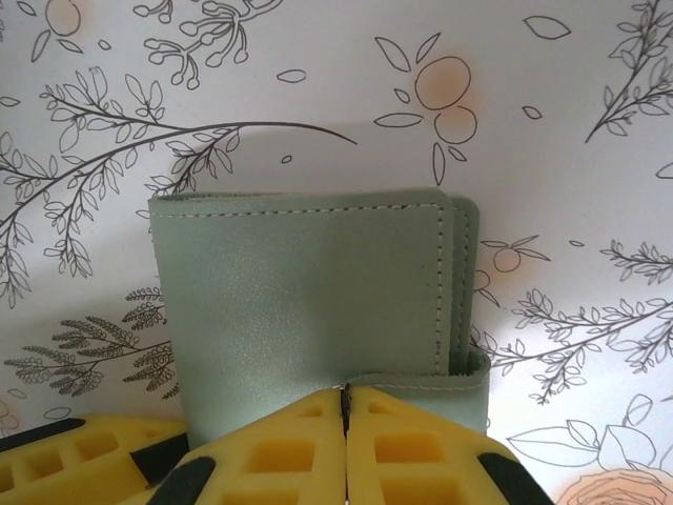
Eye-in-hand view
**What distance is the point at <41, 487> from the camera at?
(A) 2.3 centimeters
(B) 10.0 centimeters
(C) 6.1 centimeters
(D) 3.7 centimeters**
B

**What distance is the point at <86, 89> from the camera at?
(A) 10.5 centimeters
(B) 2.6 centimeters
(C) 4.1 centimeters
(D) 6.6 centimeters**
A

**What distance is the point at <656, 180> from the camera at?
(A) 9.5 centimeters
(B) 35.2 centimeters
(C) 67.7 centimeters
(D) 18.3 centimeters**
A

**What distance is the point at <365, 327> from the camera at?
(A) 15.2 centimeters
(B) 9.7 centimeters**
B

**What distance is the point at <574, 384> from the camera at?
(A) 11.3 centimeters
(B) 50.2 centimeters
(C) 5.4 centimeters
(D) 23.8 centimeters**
A

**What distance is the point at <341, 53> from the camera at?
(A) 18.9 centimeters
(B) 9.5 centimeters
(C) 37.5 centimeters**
B

